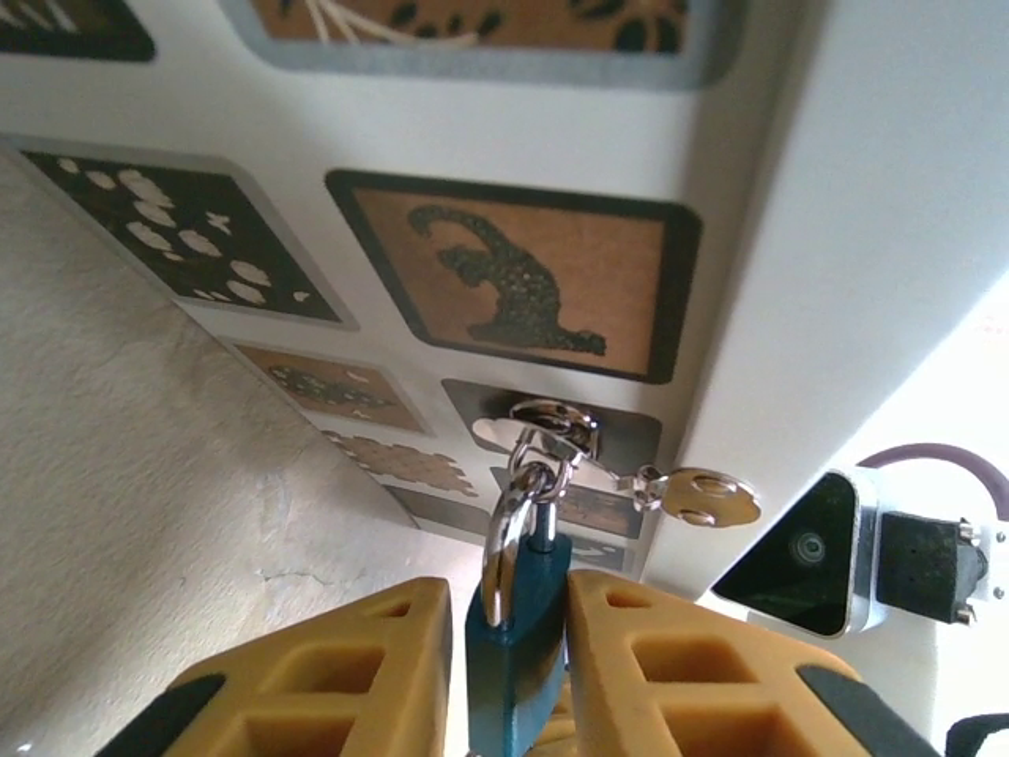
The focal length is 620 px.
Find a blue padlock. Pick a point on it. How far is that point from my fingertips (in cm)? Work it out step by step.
Where the fingertips would meet: pixel (503, 598), depth ≈ 9.4 cm
Blue padlock: pixel (516, 607), depth ≈ 8.1 cm
Ahead = object depth − fingertip depth = 8.1 − 9.4 = -1.3 cm
Right of the fingertips ≈ 0.2 cm
Down from the fingertips ≈ -0.3 cm
Total distance = √(ahead² + right² + down²) = √((-1.3)² + 0.2² + (-0.3)²) = 1.3 cm
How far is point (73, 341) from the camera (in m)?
0.070
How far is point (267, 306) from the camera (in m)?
0.076
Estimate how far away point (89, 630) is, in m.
0.079
